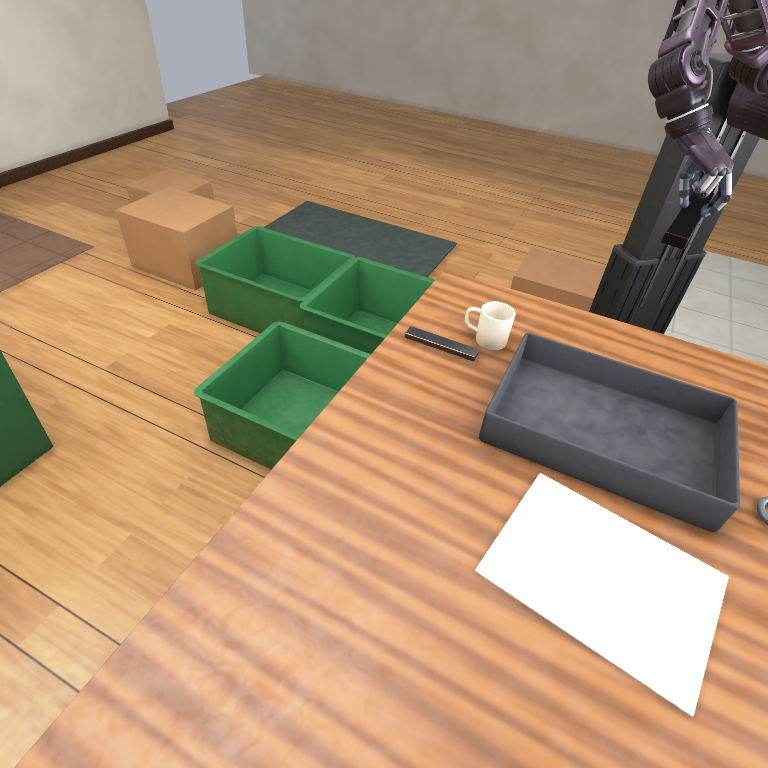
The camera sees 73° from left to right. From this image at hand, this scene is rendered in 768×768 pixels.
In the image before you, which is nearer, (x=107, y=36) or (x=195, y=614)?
(x=195, y=614)

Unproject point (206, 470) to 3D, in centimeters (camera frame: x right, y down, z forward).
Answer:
(-68.5, 33.4, 200.6)

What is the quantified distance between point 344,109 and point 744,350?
15.634ft

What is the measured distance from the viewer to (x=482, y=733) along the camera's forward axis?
659mm

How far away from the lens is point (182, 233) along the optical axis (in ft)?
8.84

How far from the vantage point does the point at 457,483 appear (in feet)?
3.11

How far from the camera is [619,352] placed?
1.28m

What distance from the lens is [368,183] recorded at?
4.23 m

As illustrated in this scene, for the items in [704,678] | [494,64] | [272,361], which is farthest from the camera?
[494,64]

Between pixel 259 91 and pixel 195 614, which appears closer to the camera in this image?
pixel 195 614

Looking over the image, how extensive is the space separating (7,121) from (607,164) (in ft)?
16.27

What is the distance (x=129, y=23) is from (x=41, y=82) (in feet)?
3.14

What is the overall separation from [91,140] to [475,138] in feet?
11.55

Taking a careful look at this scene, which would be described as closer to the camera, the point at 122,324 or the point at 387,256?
the point at 122,324

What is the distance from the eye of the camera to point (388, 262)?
10.681ft

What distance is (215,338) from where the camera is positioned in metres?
2.61

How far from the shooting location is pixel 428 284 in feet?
8.35

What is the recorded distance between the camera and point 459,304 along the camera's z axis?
139.1 cm

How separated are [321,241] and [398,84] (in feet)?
11.87

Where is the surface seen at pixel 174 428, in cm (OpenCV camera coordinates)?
(-86.8, 18.4, 215.5)

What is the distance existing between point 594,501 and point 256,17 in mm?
7297

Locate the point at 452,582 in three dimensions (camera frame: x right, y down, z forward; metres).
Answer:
(0.106, 0.308, 0.806)

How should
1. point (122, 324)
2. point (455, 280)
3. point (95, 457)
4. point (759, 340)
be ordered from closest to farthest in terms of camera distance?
point (455, 280), point (95, 457), point (122, 324), point (759, 340)
